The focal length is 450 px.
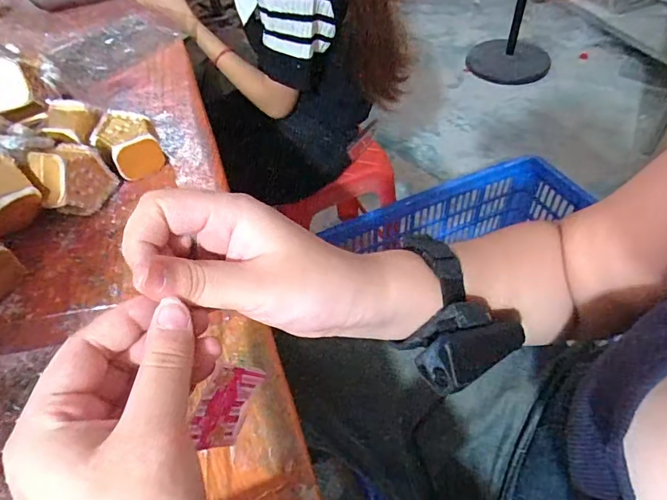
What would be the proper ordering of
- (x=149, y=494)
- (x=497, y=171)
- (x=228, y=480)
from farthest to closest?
(x=497, y=171) > (x=228, y=480) > (x=149, y=494)

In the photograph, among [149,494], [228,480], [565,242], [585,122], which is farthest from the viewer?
[585,122]

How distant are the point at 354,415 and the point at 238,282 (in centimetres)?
28.9

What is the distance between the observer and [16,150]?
42.9 cm

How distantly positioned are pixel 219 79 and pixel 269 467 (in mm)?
702

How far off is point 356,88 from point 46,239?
57.0cm

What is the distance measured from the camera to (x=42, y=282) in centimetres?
42.6

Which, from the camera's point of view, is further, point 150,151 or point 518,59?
point 518,59

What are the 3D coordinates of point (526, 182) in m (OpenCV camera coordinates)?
(0.445, -0.156, 1.048)

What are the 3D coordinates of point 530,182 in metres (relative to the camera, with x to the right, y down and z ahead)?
(0.455, -0.157, 1.048)

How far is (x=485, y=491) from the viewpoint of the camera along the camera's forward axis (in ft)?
1.35

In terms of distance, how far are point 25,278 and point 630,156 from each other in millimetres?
1938

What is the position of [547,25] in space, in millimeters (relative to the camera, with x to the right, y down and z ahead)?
(1012, -1061, 2144)

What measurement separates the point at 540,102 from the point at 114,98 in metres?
1.76

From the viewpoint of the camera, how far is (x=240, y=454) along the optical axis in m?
0.31

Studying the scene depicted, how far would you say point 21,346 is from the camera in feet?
1.24

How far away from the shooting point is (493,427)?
0.42m

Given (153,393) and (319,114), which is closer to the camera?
(153,393)

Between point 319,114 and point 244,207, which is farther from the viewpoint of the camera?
point 319,114

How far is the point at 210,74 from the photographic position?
0.81 m

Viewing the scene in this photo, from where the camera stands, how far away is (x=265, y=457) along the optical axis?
30.8 cm

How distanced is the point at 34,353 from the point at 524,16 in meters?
2.60

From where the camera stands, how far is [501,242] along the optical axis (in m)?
0.34
